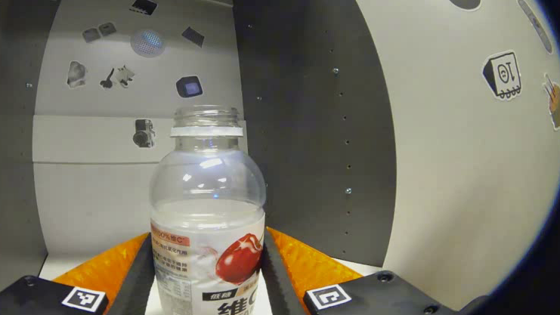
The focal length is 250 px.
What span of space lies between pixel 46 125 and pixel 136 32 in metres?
0.218

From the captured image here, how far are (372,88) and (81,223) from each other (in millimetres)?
399

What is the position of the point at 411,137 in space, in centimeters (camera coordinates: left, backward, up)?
(-12.7, -20.4, 1.5)

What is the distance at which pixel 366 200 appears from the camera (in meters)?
0.249

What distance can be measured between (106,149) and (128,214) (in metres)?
0.107

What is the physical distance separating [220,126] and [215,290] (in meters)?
0.095

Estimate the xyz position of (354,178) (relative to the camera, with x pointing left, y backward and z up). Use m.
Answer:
(-0.084, -0.261, -0.028)

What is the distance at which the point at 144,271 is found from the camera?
0.098 metres

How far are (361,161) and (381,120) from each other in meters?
0.052

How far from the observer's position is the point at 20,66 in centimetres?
12.6

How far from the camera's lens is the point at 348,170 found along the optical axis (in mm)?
267

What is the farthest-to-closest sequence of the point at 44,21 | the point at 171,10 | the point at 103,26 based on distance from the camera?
1. the point at 171,10
2. the point at 103,26
3. the point at 44,21

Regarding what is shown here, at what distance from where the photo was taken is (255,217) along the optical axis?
0.379 feet

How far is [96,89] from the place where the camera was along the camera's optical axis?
9.56 inches

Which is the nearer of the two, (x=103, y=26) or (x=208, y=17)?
(x=103, y=26)

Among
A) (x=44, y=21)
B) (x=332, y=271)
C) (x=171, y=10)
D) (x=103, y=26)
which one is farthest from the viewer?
(x=171, y=10)

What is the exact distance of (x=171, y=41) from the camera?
0.320m

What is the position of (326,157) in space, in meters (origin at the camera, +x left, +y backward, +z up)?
(-0.057, -0.290, -0.001)

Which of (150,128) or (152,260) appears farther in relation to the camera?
(150,128)

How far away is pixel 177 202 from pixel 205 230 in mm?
21

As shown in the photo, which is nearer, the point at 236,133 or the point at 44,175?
the point at 236,133

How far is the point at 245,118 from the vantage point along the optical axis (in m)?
0.404

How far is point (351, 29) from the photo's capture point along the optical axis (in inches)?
9.39
